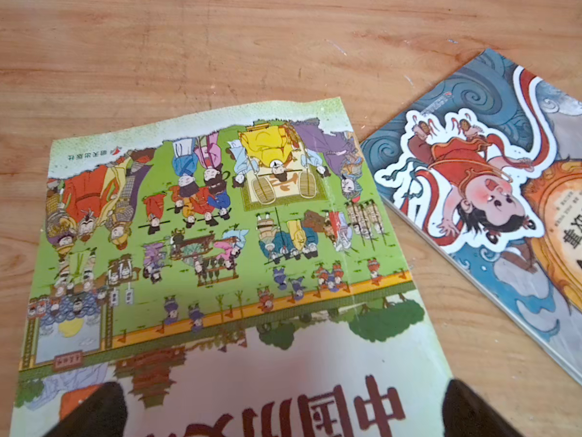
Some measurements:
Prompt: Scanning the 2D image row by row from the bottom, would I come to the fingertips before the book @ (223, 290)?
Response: yes

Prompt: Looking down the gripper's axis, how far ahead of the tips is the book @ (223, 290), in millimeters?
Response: 67 mm

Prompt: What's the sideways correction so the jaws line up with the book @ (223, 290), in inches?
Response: 1.1 in to the left

